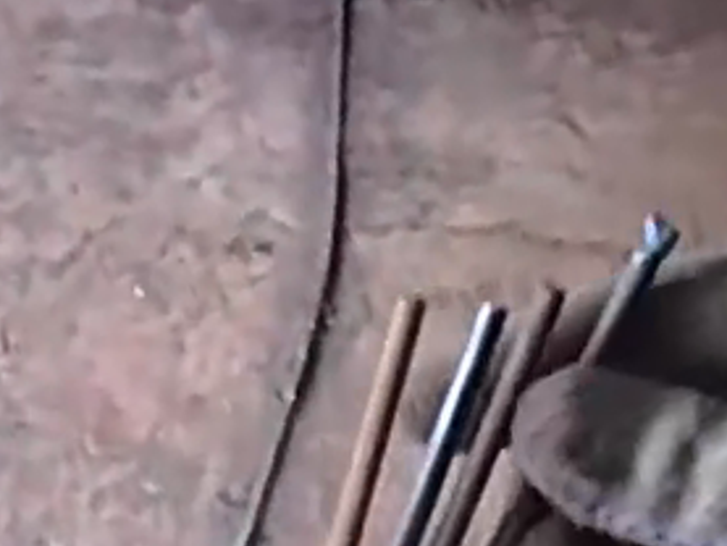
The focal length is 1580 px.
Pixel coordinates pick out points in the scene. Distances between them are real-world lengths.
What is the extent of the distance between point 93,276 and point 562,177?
40.8 cm

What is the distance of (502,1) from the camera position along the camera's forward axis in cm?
143.3

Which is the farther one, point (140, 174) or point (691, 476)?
point (140, 174)

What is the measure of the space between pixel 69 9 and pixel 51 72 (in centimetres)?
6.8

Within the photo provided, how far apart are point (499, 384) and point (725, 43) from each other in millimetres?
1194

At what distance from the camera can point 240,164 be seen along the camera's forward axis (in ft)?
4.563

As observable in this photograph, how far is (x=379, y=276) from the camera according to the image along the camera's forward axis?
4.412 ft

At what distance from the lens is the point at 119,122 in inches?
55.52

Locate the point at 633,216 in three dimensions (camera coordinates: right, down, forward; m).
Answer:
(0.228, -0.048, 1.328)

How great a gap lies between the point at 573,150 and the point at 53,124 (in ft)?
1.499

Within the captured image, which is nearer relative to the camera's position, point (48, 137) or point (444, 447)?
point (444, 447)

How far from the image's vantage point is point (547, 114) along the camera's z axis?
4.607ft

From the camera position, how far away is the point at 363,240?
53.36 inches

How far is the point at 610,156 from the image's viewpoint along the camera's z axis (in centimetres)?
137.2

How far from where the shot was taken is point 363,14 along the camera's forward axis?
56.52 inches

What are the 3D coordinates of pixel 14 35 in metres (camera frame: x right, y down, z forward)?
(-0.317, -0.216, 1.444)

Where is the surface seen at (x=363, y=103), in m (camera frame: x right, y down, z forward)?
(0.000, -0.150, 1.401)

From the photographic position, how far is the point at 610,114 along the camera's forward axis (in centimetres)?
140.2

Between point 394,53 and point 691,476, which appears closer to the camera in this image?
point 691,476

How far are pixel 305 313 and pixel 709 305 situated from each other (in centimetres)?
105.8

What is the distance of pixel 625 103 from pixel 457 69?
0.504ft
